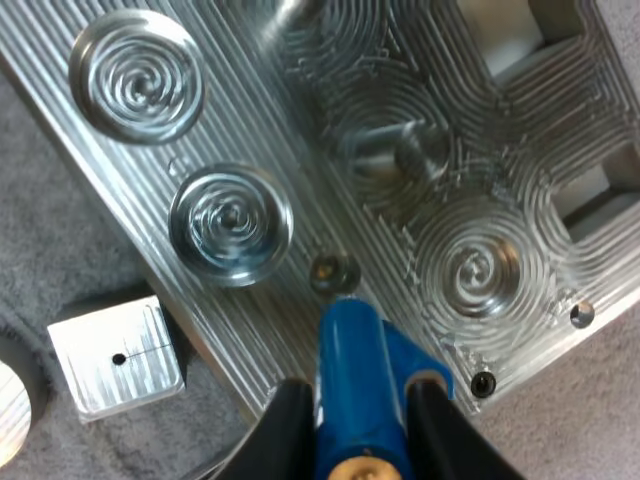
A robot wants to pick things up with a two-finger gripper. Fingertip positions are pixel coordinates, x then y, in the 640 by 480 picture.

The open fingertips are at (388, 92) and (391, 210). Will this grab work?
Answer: Yes

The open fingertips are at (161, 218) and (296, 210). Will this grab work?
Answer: No

